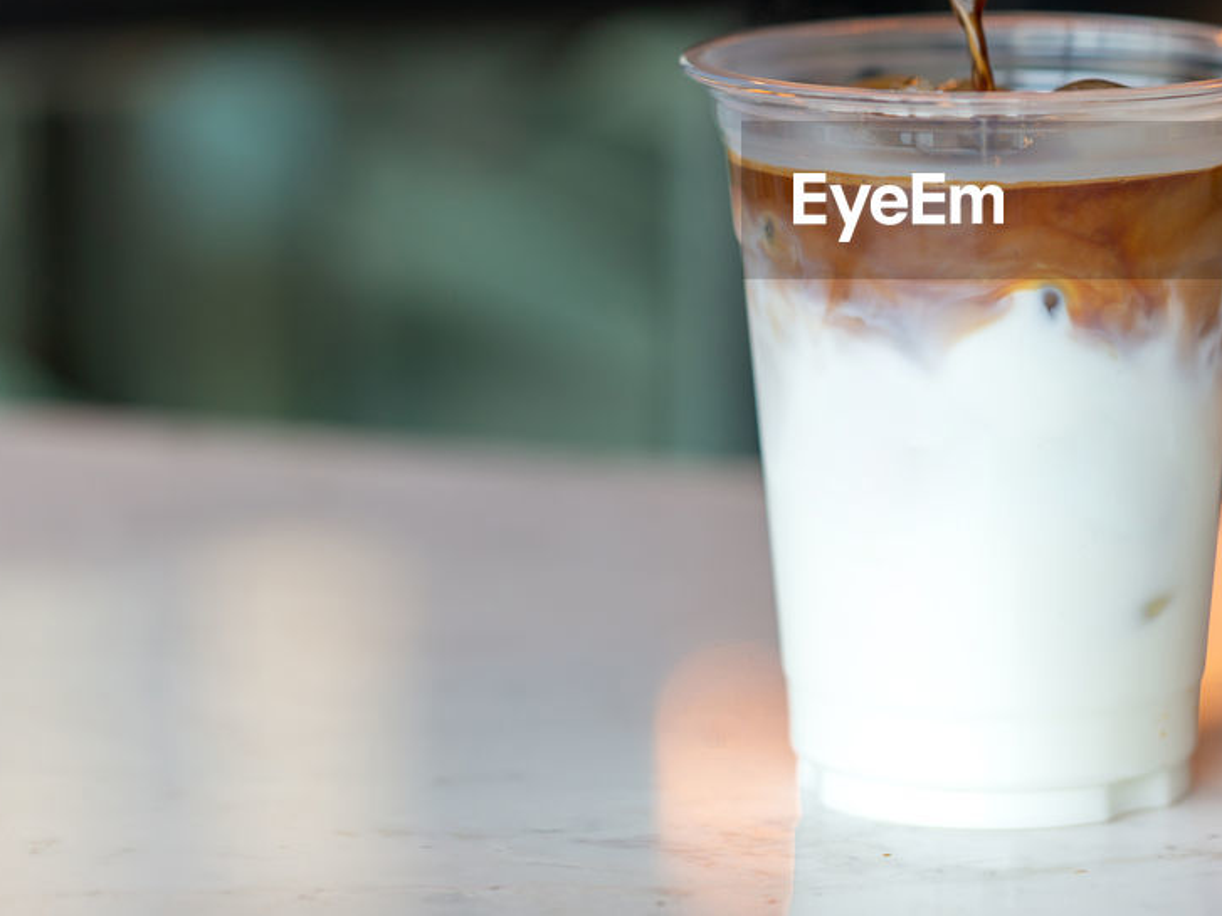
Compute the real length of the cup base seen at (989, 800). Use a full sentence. The actual length of the cup base seen at (989, 800) is close to 58 mm.
